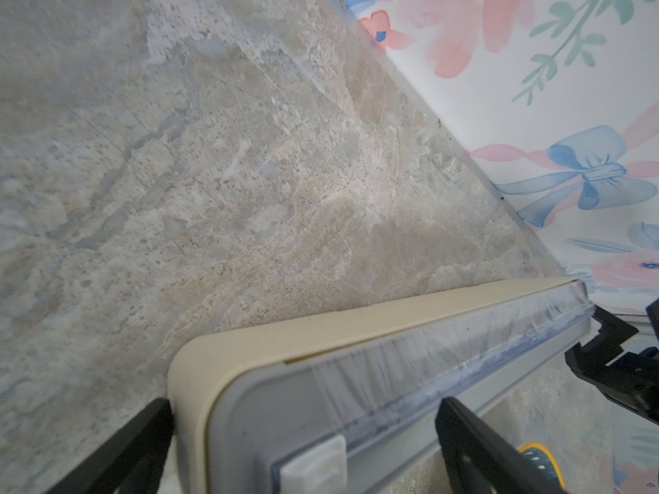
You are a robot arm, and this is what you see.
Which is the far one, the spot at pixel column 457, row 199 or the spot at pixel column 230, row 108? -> My answer is the spot at pixel column 457, row 199.
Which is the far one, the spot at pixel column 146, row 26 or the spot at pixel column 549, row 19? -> My answer is the spot at pixel column 549, row 19.
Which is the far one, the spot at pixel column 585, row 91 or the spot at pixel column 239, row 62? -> My answer is the spot at pixel column 585, row 91.
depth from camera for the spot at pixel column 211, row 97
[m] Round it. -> Depth: 0.13 m.
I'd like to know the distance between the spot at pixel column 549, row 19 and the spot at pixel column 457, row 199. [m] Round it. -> Best guess: 0.13 m.
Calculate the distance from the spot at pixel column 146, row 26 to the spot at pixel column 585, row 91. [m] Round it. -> The distance is about 0.32 m.
